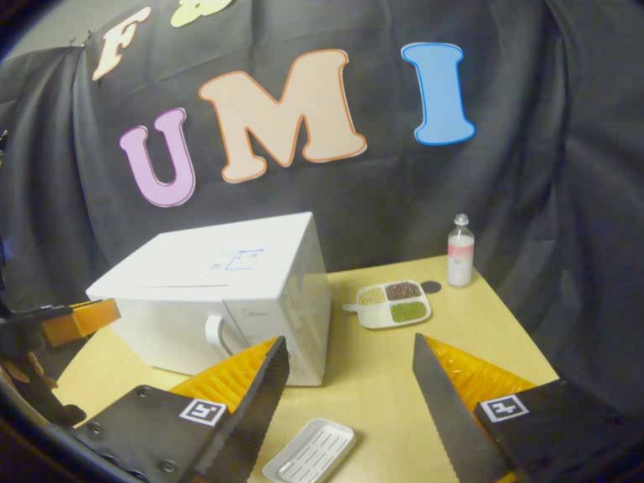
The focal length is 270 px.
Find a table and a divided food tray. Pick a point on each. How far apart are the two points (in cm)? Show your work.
Table: at (484, 342), depth: about 41.2 cm
Divided food tray: at (393, 302), depth: about 56.9 cm
Gap in the image plane: about 16.2 cm
Depth gap = 56.9 - 41.2 = 15.7 cm
Distance = sqrt(gap in the image plane^2 + depth gap^2) = sqrt(16.2^2 + 15.7^2) = 22.6 cm
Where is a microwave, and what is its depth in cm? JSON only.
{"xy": [232, 290], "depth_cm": 30.2}
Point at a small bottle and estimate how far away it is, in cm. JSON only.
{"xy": [460, 251], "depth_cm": 54.1}
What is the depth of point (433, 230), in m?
0.69
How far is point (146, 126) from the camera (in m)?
0.52
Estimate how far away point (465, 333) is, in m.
0.45
